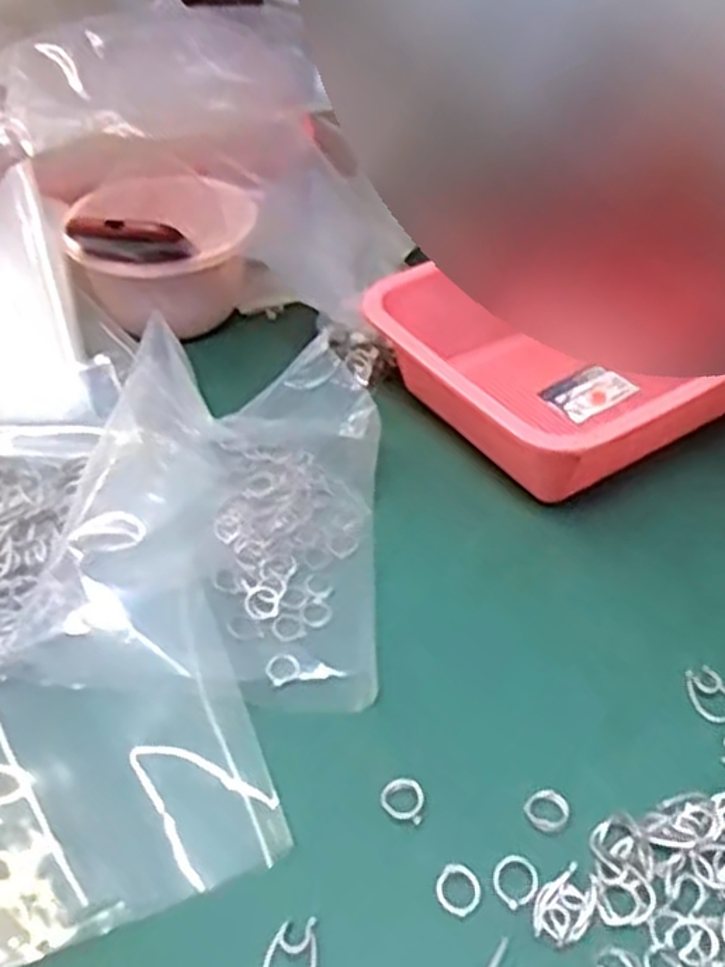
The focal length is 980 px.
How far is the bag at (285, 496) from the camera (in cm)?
59.0
